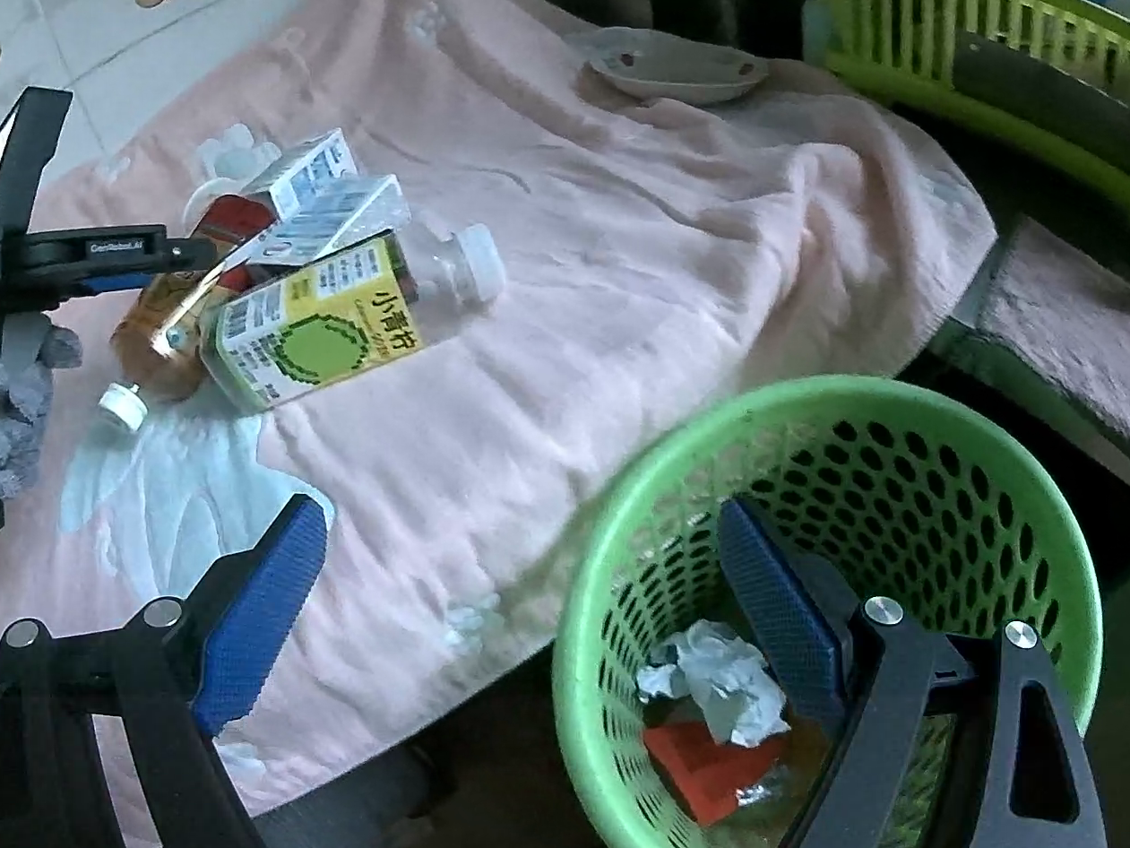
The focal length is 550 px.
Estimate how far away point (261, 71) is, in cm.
50.0
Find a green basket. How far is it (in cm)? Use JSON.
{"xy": [879, 476], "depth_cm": 27.3}
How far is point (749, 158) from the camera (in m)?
0.346
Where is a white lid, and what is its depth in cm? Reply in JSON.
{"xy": [476, 245], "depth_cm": 27.6}
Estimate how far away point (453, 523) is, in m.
0.217
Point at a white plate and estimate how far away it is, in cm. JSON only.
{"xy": [651, 63], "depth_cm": 53.3}
